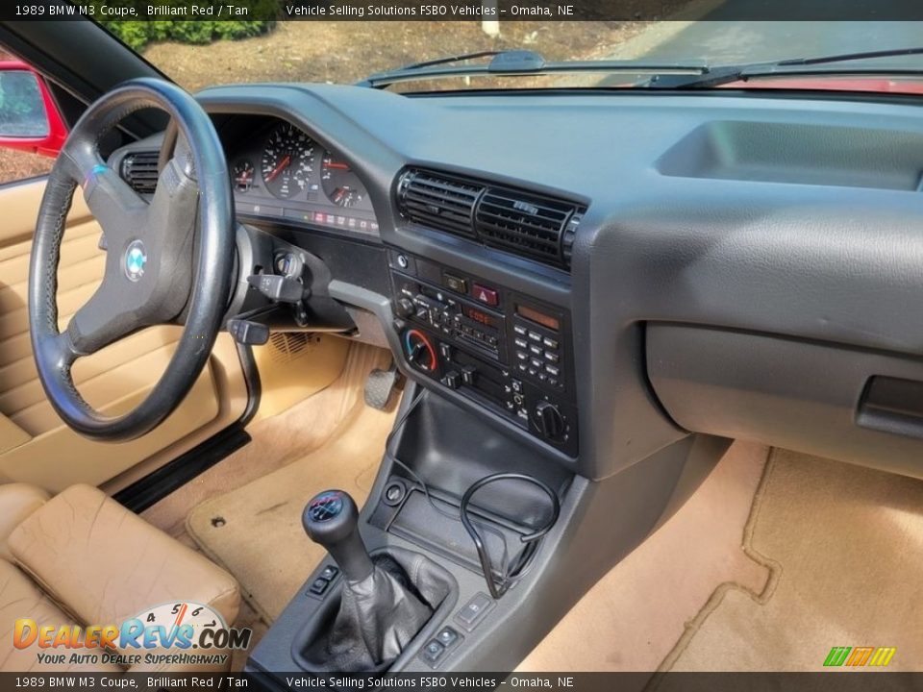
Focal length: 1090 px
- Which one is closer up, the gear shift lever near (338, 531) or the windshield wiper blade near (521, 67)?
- The gear shift lever is in front.
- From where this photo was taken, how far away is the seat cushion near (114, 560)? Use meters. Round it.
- Close to 1.3 m.
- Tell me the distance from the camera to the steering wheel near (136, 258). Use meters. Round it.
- About 1.2 m from the camera.
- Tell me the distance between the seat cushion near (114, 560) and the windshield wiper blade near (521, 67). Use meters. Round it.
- About 0.8 m apart.
